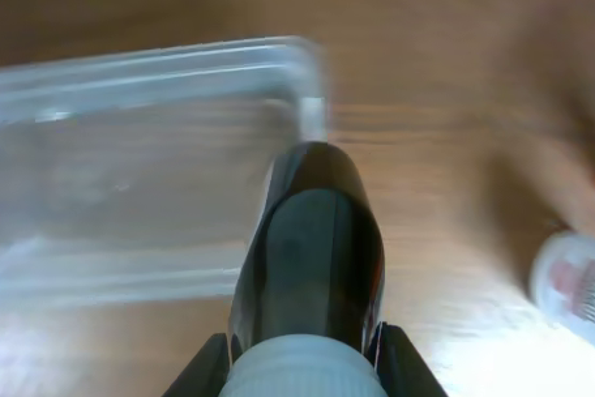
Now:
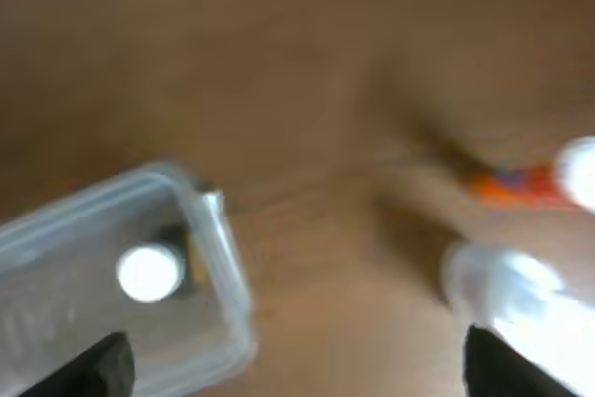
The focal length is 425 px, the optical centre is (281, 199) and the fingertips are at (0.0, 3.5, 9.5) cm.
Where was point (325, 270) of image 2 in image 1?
[410, 219]
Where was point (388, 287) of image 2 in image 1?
[471, 259]
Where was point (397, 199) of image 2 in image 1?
[514, 166]
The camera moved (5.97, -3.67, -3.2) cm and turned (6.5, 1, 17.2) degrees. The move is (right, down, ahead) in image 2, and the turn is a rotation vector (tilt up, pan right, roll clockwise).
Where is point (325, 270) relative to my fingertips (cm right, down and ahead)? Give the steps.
Same point in image 1: (410, 219)
Lens distortion: small
Without the rotation = (410, 219) rotated by (-6.5, -1, -17.2) degrees = (410, 229)
Disparity in x = 410 - 325 = 85 px
Pixels from centre = 410 - 281 = 129 px
Depth = (focal length × move right - pixels from centre × move ahead) / disparity = (425 × 5.97 - 129 × (-3.2)) / 85 = (2537.25 - (-412.8)) / 85 = 2950.05 / 85 = 34.7 cm
Right of the camera = (x - centre x) × depth / focal length = (325 - 281) × 34.7 / 425 = 3.6 cm
Down from the camera = (y - centre y) × depth / focal length = (270 - 199) × 34.7 / 425 = 5.8 cm
Offset = (right, down, depth) - fingertips = (3.6, 5.8, 34.7) - (0.0, 3.5, 9.5) = (3.6, 2.3, 25.2) cm
Between the fingers? no
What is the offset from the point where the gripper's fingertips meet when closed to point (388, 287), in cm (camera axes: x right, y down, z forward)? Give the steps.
Same point in image 1: (471, 259)
Lens distortion: small
Without the rotation = (471, 259) rotated by (-6.5, -1, -17.2) degrees = (481, 249)
Disparity in x = 481 - 388 = 93 px
Pixels from centre = 481 - 281 = 200 px
Depth = (focal length × move right - pixels from centre × move ahead) / disparity = (425 × 5.97 - 200 × (-3.2)) / 93 = (2537.25 - (-640)) / 93 = 3177.25 / 93 = 34.2 cm
Right of the camera = (x - centre x) × depth / focal length = (388 - 281) × 34.2 / 425 = 8.6 cm
Down from the camera = (y - centre y) × depth / focal length = (287 - 199) × 34.2 / 425 = 7.1 cm
Offset = (right, down, depth) - fingertips = (8.6, 7.1, 34.2) - (0.0, 3.5, 9.5) = (8.6, 3.6, 24.7) cm
Between the fingers? no
